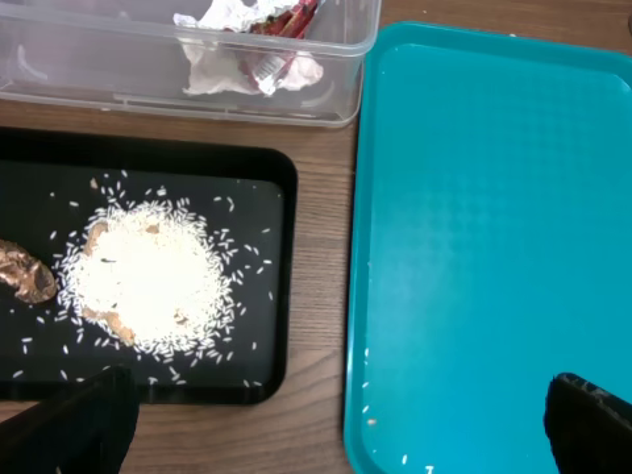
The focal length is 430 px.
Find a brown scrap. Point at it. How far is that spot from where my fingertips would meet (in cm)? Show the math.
Where the fingertips would meet: pixel (340, 389), depth ~ 9.5 cm
Brown scrap: pixel (7, 266), depth ~ 29.3 cm
Forward = object depth - fingertip depth = 29.3 - 9.5 = 19.8 cm
Right of the fingertips ~ -23.2 cm
Down from the fingertips ~ -1.4 cm
Straight-line distance = sqrt(forward**2 + right**2 + down**2) = sqrt(19.8**2 + (-23.2)**2 + (-1.4)**2) = 30.5 cm
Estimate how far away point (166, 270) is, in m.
0.33
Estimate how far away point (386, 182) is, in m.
0.37
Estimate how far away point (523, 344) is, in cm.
35.1
